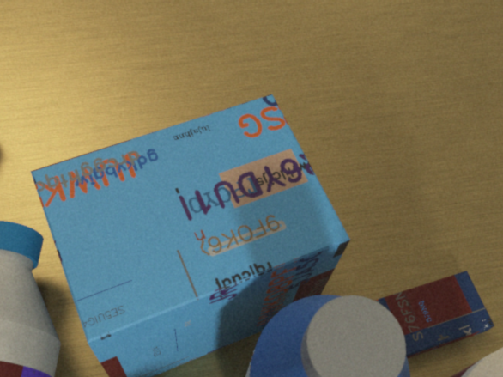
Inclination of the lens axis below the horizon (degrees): 62°
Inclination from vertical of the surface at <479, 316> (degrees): 90°
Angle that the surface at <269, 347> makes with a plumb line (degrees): 31°
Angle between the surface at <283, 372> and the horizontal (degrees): 60°
